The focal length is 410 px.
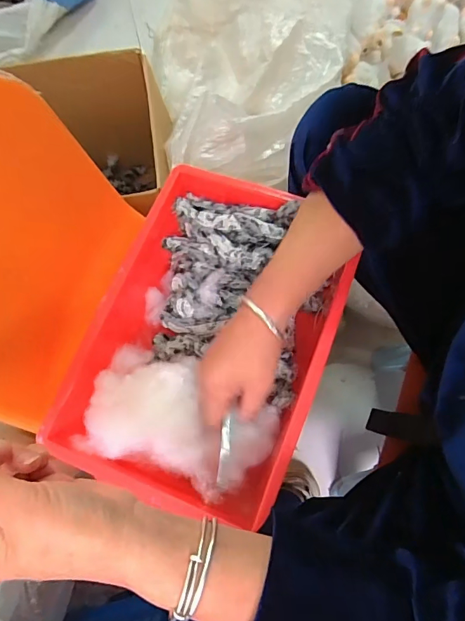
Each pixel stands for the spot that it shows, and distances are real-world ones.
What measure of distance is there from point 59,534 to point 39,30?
4.020 feet

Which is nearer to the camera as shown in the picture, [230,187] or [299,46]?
[230,187]

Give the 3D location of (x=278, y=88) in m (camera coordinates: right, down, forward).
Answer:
(0.074, -0.360, 0.710)

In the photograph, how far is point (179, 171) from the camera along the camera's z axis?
503mm

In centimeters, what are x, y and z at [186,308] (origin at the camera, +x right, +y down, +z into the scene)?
(-5.6, 0.0, 48.8)

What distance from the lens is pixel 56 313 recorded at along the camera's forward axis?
0.478m

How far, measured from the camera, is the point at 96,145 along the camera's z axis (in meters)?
0.876

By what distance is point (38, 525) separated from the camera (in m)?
0.212

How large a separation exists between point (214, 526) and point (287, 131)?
1.748 ft

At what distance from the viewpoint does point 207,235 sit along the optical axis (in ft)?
1.638

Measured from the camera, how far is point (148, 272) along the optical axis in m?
0.513

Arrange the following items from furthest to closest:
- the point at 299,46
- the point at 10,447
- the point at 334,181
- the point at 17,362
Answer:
1. the point at 299,46
2. the point at 17,362
3. the point at 334,181
4. the point at 10,447

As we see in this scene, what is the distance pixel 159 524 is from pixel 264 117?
535 mm

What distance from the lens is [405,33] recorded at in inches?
33.70

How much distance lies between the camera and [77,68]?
2.389ft

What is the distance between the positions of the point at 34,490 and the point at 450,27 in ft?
4.002

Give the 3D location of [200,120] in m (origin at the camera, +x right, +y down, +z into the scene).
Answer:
(-0.044, -0.247, 0.563)

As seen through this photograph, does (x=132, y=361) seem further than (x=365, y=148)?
Yes

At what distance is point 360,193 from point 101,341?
1.014 ft

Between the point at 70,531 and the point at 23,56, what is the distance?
117.1 centimetres

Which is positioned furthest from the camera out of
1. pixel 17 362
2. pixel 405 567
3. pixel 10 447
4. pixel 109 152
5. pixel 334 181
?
pixel 109 152

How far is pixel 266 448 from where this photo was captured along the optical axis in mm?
414

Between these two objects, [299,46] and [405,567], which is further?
[299,46]
